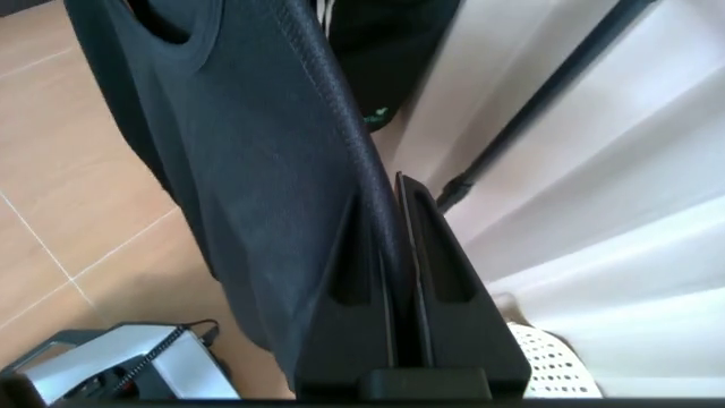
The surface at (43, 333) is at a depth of 97.6 cm.
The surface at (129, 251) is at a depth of 109.8 cm.
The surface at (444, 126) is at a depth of 77.2 cm.
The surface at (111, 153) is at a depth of 118.8 cm.
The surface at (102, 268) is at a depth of 106.4 cm.
